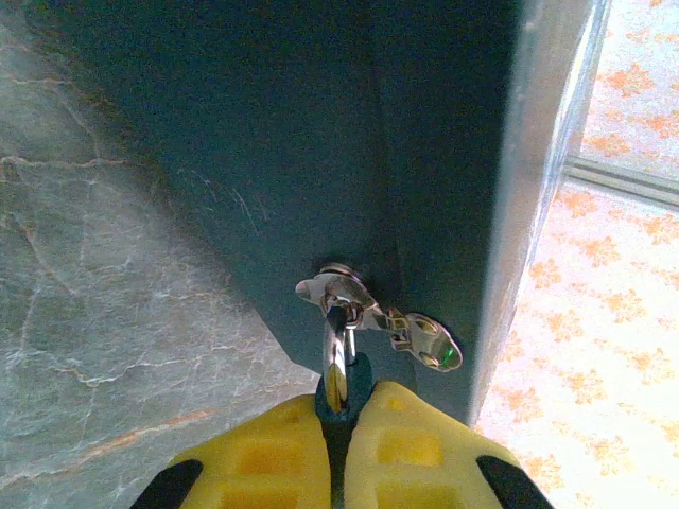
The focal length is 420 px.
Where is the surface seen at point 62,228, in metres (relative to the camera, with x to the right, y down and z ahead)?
(-0.067, -0.007, 0.102)

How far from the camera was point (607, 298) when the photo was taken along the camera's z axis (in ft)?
2.16

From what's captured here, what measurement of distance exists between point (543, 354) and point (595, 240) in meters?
0.21

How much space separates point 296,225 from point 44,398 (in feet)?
0.30

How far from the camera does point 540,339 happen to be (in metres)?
0.67

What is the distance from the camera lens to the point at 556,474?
598 mm

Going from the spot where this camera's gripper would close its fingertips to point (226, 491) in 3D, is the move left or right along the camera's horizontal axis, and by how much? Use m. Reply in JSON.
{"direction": "left", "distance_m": 0.016}

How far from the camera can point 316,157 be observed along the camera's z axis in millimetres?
66

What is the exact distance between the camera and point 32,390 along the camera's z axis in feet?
0.37

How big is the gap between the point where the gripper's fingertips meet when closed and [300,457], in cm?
2.6

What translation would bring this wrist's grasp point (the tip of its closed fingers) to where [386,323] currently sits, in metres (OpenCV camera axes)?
(0.010, -0.020, -0.005)

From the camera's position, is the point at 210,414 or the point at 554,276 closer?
the point at 210,414

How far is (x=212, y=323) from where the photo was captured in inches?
6.20

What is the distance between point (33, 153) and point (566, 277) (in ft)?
2.48

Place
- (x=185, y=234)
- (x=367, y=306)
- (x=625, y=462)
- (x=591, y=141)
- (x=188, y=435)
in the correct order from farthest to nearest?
(x=591, y=141), (x=625, y=462), (x=188, y=435), (x=185, y=234), (x=367, y=306)

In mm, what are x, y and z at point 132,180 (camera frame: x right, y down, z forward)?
(-54, -20, 111)

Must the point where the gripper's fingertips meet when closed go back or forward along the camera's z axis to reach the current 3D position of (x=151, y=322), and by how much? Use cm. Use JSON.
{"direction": "forward", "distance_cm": 4.1}

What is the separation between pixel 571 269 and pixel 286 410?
2.416 ft

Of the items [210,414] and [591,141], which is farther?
[591,141]

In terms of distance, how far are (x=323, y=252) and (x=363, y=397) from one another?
0.03 m

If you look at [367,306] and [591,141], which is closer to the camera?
[367,306]

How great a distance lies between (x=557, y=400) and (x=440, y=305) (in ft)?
2.21

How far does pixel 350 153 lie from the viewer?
2.41 inches

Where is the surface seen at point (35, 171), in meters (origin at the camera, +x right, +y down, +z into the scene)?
(-0.067, -0.019, 0.092)

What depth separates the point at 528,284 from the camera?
28.00 inches

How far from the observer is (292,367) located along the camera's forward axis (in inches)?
8.63

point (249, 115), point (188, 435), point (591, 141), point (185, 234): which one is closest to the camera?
point (249, 115)
